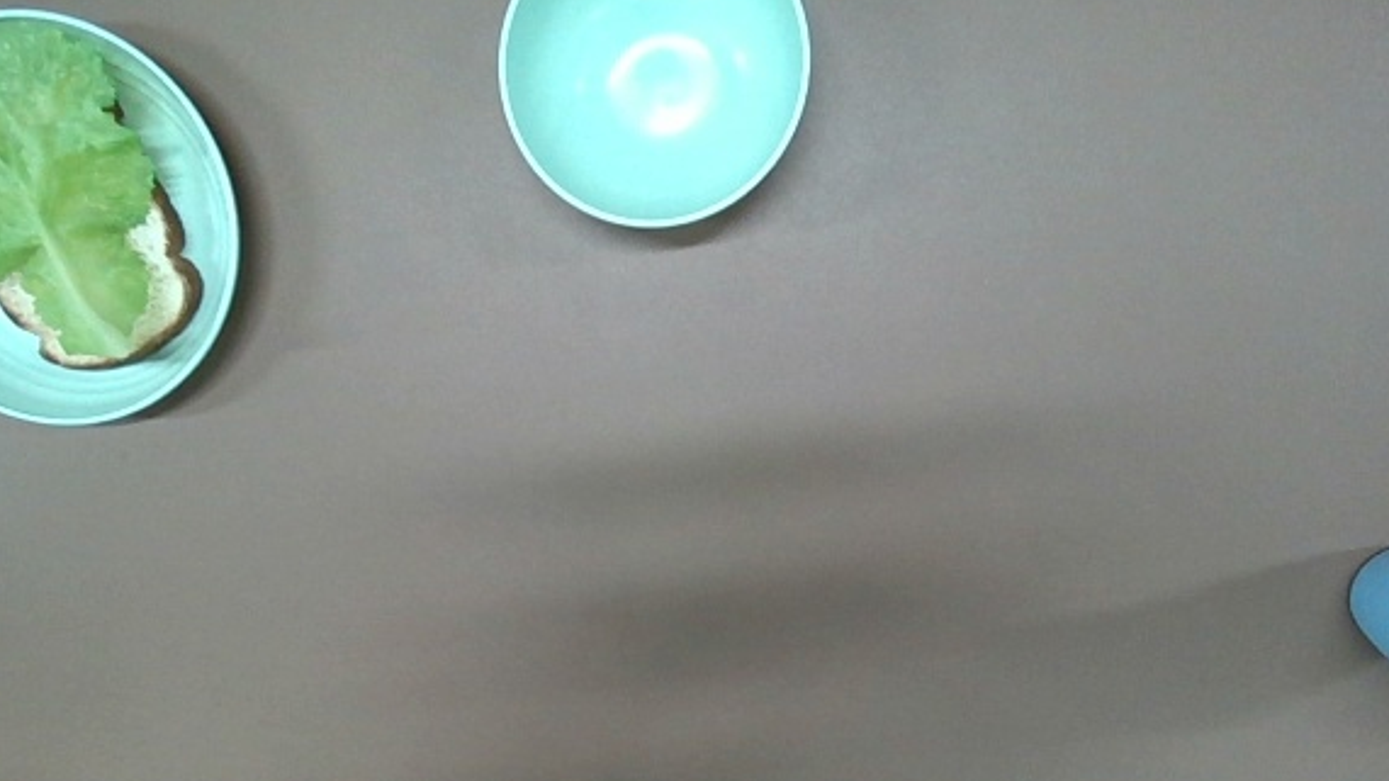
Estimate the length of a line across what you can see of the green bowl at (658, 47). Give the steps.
Real span ≈ 13.3 cm
Edge pixels: (499, 62), (808, 62)
Span in pixels = 808 − 499 = 309 px
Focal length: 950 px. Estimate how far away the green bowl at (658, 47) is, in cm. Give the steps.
Depth = focal length × real span / span in pixels = 950 × 13.3 / 309 = 40.9 cm
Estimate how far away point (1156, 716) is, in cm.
49.9
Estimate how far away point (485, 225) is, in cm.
47.2
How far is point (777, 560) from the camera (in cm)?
49.6
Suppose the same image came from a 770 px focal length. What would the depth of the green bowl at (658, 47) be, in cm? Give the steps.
Depth = focal length × real span / span in pixels = 770 × 13.3 / 309 = 33.1 cm
